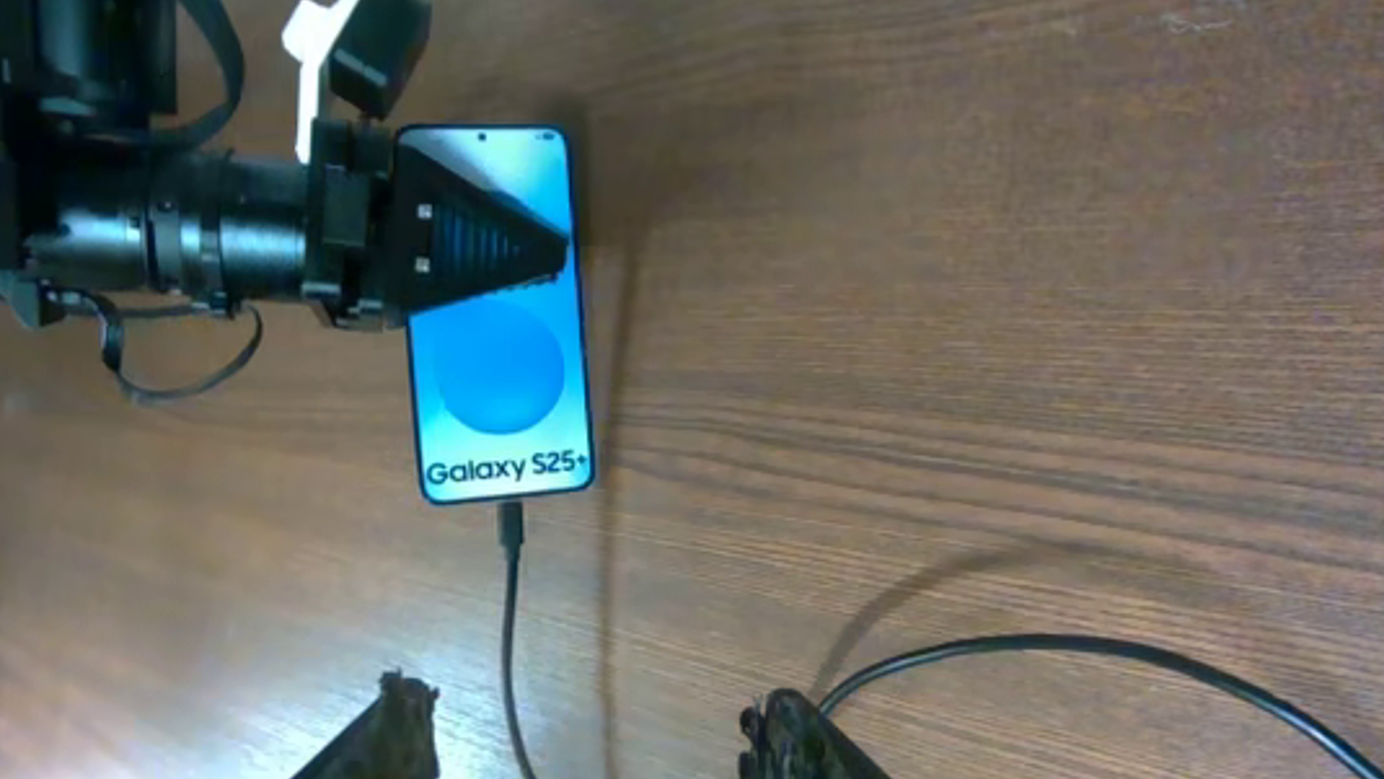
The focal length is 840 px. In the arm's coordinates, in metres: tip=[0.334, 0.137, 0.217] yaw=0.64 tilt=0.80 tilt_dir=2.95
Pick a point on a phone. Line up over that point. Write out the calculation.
Phone: pixel (497, 345)
Where the gripper would land: (992, 594)
Gap right in the image ≈ -0.182 m
Gap up in the image ≈ 0.098 m
Image right, in the arm's axes = (cos(yaw), sin(yaw)) = (cos(0.64), sin(0.64)) = (0.802, 0.597)
Image up, in the arm's axes = (-sin(yaw), cos(yaw)) = (-0.597, 0.802)
Move = gap right · image right + gap up · image up = -0.182 · (0.802, 0.597) + 0.098 · (-0.597, 0.802) = (-0.204, -0.030) m
New position = tip + move = (0.334, 0.137) + (-0.204, -0.030) = (0.130, 0.107) m
Distance to move = √((-0.204)² + (-0.030)²) = 0.206 m
Already lined up (within 0.02 m)? 0.206 ≥ 0.02, so no
